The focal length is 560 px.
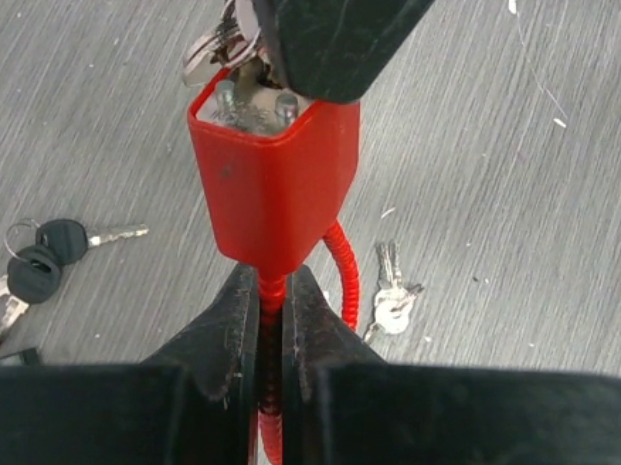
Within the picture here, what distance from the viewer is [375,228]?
0.33 metres

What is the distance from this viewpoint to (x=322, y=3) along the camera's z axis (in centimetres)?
6.1

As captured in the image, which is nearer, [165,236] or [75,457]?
[75,457]

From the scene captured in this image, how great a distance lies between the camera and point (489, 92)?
35.2 cm

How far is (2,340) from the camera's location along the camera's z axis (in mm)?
305

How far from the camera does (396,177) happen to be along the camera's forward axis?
339mm

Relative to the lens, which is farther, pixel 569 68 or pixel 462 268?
pixel 569 68

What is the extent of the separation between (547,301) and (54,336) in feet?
0.94

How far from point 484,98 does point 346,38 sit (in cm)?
30.8

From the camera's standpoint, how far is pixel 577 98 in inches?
14.04

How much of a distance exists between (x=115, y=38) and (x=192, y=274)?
155 mm

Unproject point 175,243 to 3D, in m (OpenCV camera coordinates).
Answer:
(-0.079, 0.006, 0.323)

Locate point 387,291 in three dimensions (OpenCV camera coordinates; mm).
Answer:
(45, 34, 329)

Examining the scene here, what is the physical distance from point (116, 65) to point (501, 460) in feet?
1.14

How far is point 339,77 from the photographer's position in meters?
0.07

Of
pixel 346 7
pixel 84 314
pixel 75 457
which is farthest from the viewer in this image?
pixel 84 314

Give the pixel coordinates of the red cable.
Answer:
(350, 279)

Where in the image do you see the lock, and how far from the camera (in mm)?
(275, 172), 79 mm

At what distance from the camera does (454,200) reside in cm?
34.1
